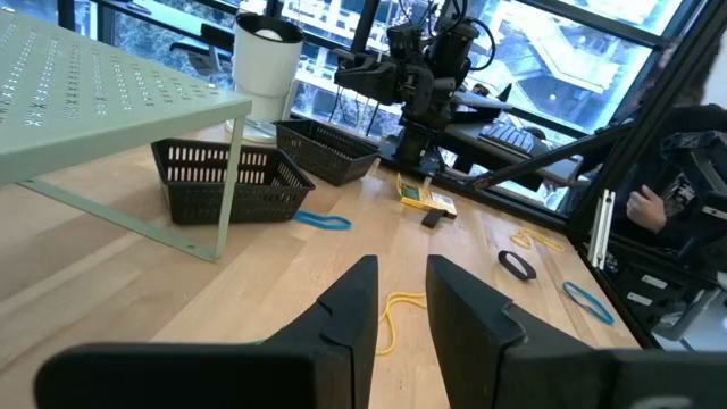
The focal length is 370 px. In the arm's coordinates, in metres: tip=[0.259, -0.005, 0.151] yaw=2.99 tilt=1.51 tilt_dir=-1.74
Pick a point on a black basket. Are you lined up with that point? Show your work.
Black basket: at (274, 186)
Spot straight below the gripper: below the picture
Gap right in the picture ≈ -0.079 m
Gap up in the picture ≈ 0.276 m
Picture right, in the arm's axes = (cos(yaw), sin(yaw)) = (cos(2.99), sin(2.99)) = (-0.989, 0.151)
Picture up, in the arm's axes = (-sin(yaw), cos(yaw)) = (-0.151, -0.989)
Move = gap right × picture right + gap up × picture up = -0.079 × (-0.989, 0.151) + 0.276 × (-0.151, -0.989) = (0.036, -0.285) m
Goal = tip + move = (0.259, -0.005) + (0.036, -0.285) = (0.295, -0.290) m
Distance to move = √(0.036² + (-0.285)²) = 0.287 m
Lined up (within 0.02 m)? 0.287 ≥ 0.02, so no
